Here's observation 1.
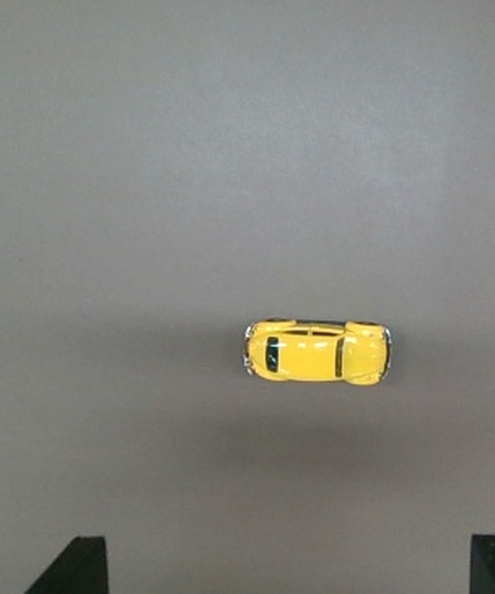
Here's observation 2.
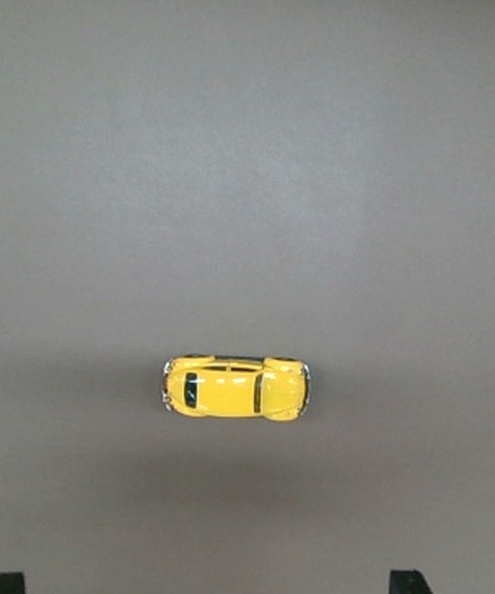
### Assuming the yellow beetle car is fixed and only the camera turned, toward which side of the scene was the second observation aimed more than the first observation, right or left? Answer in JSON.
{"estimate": "right"}

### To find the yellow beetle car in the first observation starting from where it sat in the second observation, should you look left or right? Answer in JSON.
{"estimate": "right"}

